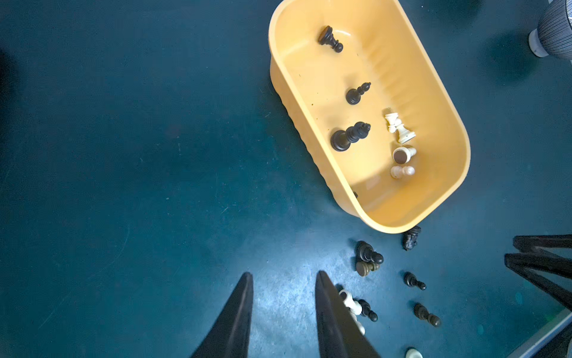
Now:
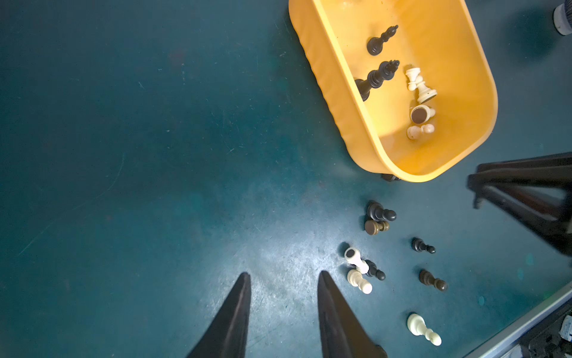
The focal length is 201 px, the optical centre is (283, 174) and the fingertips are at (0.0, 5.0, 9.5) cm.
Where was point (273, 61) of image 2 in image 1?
[259, 123]
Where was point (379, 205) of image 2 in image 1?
[368, 246]
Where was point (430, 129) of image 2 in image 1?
[410, 171]
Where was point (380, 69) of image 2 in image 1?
[355, 128]
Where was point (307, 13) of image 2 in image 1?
[283, 86]
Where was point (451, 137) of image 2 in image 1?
[432, 177]
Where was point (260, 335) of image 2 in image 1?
out of view
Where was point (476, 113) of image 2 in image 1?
[452, 157]
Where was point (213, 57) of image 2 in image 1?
[204, 126]
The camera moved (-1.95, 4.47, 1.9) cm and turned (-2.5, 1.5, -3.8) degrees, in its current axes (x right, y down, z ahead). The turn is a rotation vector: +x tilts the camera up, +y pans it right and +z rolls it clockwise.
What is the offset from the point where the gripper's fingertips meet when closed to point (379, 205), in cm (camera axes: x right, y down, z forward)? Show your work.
Same point in image 1: (368, 246)
Lens distortion: small, but non-square pixels can throw off triangulation
Depth by eye: about 23.3 cm
Right of the camera: about 11.1 cm
Down from the camera: about 3.4 cm
Offset = (right, down, depth) - fingertips = (11.1, 3.4, 23.3) - (0.0, 5.0, 9.5) = (11.1, -1.6, 13.8) cm
Would closing now pinch that exact spot? no
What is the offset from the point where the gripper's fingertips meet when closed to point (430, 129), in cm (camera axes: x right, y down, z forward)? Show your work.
Same point in image 1: (410, 171)
Lens distortion: small
Without the rotation = (410, 171) rotated by (2.5, -1.5, 3.8) degrees = (403, 170)
Disparity in y = 170 - 129 = 41 px
Pixels from centre = 170 - 174 = -4 px
Depth = (focal length * move down - pixels from centre * move ahead) / disparity = (201 * 4.47 - (-4) * 1.9) / 41 = (898.47 - (-7.6)) / 41 = 906.07 / 41 = 22.1 cm
Right of the camera: about 16.2 cm
Down from the camera: about -4.6 cm
Offset = (right, down, depth) - fingertips = (16.2, -4.6, 22.1) - (0.0, 5.0, 9.5) = (16.2, -9.6, 12.6) cm
Would closing now pinch that exact spot? no
